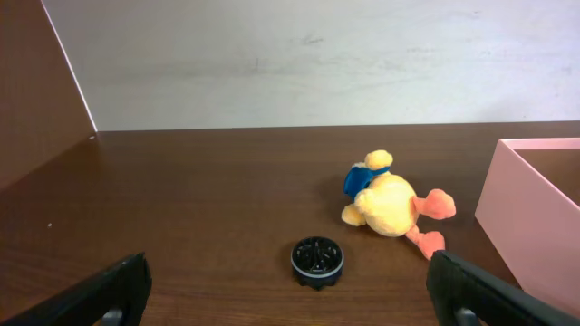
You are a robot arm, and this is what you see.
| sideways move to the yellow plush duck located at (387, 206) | 10.0 cm to the right. |
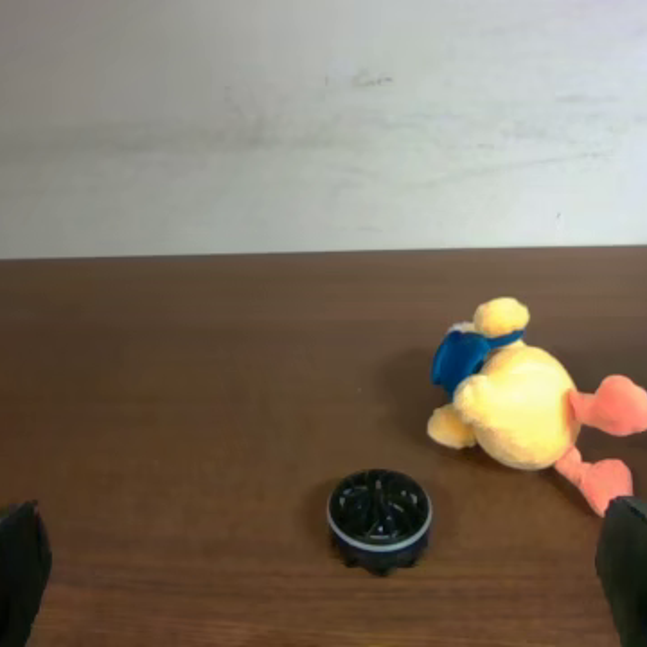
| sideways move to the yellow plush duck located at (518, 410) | 10.0 cm to the right. |
